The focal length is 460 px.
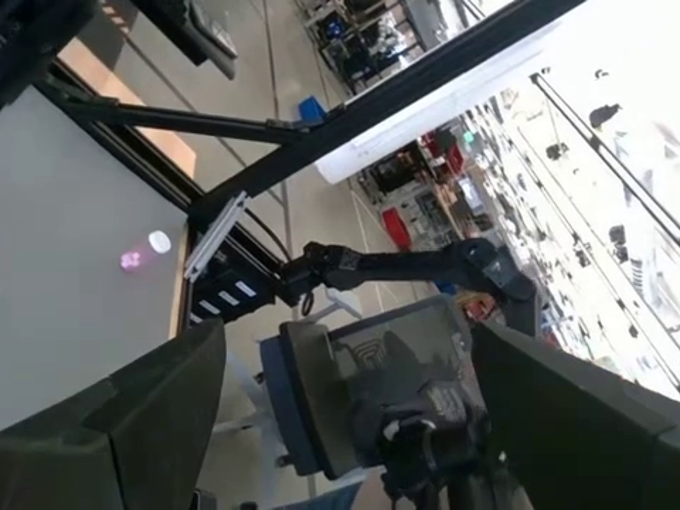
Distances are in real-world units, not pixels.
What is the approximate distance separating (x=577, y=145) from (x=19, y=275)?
512.5 cm

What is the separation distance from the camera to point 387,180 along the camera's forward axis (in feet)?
18.73

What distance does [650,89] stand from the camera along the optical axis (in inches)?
153.96

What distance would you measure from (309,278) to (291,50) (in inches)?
202.83

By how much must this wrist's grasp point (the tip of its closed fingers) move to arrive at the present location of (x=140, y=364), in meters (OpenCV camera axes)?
(-0.037, -0.001, -0.032)

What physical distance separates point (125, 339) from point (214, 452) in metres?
1.35

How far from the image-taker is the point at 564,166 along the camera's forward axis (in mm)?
4826

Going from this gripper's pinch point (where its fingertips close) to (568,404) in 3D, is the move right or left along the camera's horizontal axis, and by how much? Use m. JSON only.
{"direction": "right", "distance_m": 0.034}

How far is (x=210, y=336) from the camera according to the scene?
9.3 centimetres

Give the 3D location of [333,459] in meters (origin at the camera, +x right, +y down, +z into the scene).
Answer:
(-0.022, 0.669, 1.491)

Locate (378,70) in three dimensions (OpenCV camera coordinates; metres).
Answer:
(0.417, -2.013, 5.048)

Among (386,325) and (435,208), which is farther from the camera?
(435,208)

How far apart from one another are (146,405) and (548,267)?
215.36 inches

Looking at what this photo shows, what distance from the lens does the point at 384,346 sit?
193.8cm

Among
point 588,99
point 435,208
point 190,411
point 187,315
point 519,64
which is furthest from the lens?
point 435,208

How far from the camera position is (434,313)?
1948 millimetres

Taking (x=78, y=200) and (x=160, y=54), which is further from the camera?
(x=160, y=54)

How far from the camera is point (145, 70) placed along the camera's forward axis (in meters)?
2.42

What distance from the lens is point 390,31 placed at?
16.336 feet

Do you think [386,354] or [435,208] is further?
[435,208]

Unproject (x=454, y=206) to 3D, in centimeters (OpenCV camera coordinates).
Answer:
(130.1, -56.0, 538.0)

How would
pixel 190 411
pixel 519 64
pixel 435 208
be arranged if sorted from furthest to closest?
1. pixel 435 208
2. pixel 519 64
3. pixel 190 411

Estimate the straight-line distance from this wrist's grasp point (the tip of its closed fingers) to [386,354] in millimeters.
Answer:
1871

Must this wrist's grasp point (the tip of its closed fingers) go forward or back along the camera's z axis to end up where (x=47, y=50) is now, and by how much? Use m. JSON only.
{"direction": "forward", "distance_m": 0.023}

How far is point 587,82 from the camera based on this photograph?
444.4 centimetres

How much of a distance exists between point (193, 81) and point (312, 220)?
4.687 feet

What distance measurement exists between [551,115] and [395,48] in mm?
1757
